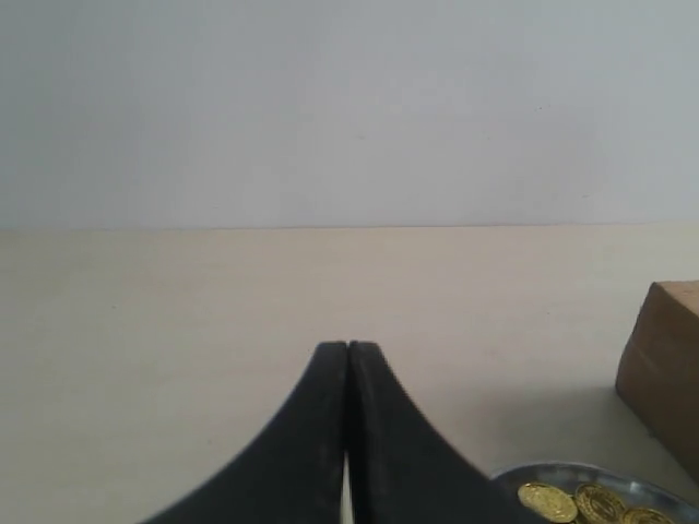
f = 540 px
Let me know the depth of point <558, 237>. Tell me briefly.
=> Looks like 0.725 meters.
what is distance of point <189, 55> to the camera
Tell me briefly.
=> I'd say 0.591 meters.
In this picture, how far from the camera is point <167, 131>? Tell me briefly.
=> I'd say 0.625 meters.
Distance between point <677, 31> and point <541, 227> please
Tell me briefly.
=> I'd say 0.287 meters.
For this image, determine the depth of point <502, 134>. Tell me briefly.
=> It's 0.691 meters away.
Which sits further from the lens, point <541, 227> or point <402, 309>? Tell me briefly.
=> I think point <541, 227>.
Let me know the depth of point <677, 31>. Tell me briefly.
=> It's about 0.662 meters away.
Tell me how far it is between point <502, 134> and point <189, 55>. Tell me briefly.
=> Estimated: 0.391 meters.
